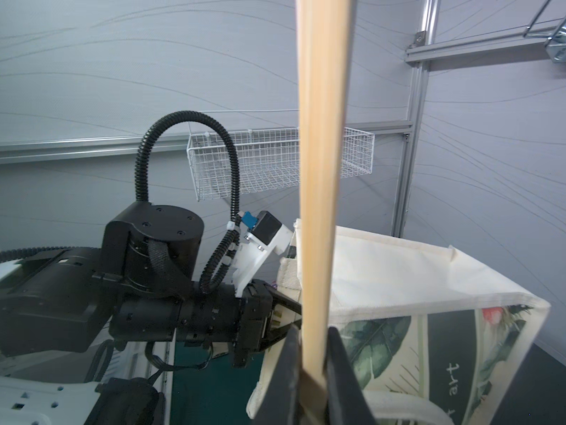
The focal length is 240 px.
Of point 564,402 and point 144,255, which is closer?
point 144,255

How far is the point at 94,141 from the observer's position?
48.8 cm

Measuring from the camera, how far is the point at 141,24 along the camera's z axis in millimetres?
458

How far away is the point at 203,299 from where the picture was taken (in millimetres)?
261

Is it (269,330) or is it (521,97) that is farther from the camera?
(521,97)

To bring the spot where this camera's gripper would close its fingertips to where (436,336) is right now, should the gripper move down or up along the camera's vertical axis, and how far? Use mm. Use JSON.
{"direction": "down", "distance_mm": 55}

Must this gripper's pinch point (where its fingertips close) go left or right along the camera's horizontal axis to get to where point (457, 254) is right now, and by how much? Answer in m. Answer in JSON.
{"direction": "right", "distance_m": 0.189}

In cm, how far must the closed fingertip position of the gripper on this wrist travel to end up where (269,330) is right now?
20.8

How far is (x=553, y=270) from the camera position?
0.45 m

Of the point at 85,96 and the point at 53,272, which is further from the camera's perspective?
the point at 85,96

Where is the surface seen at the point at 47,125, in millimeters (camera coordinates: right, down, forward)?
(-425, -148, 470)

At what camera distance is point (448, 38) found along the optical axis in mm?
585

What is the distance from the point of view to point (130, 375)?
508mm

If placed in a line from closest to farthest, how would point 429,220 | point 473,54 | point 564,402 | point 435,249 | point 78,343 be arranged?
point 78,343
point 435,249
point 564,402
point 473,54
point 429,220

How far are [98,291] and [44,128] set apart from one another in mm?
418

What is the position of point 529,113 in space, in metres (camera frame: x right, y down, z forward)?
(0.515, -0.193, 0.451)

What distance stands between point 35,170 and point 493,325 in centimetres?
72.7

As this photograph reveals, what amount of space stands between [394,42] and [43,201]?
88.4 centimetres

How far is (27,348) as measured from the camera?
0.683 ft

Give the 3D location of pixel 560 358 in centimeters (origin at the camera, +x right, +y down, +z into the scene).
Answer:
(58.8, 29.0, 45.6)

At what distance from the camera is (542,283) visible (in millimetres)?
467

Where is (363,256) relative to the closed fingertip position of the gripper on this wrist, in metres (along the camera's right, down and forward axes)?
(0.076, -0.007, 0.148)

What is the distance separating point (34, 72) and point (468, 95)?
0.90 meters

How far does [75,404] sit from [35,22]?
54.2 cm

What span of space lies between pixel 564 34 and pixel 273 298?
58.5 cm

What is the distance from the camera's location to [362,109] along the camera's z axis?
2.196 ft

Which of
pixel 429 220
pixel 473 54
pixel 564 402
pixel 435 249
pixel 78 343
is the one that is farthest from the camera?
pixel 429 220
